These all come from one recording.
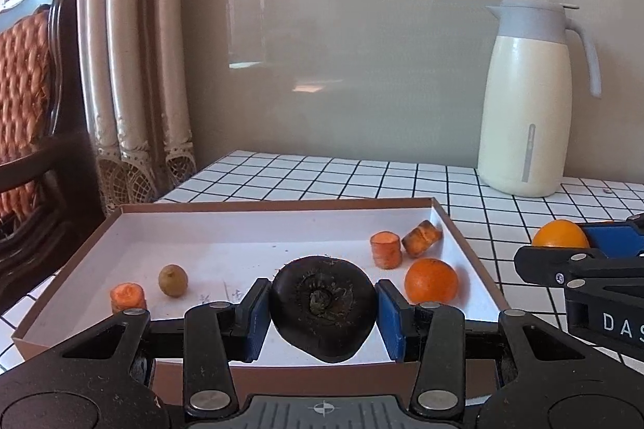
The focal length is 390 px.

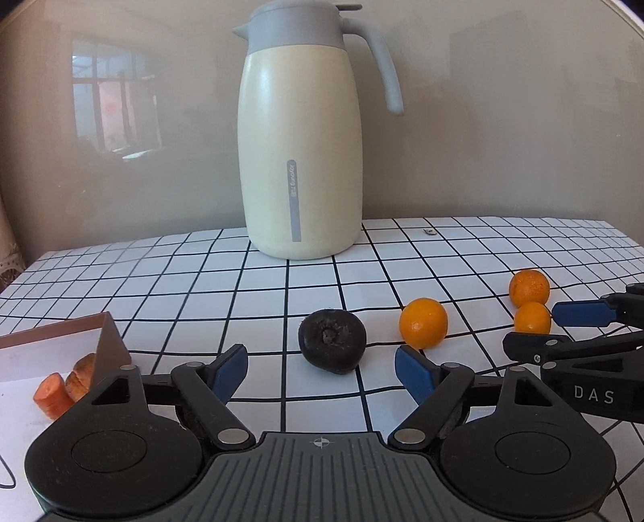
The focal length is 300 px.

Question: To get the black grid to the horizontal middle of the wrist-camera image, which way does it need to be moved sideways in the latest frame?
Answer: Right

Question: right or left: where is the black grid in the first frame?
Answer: Right

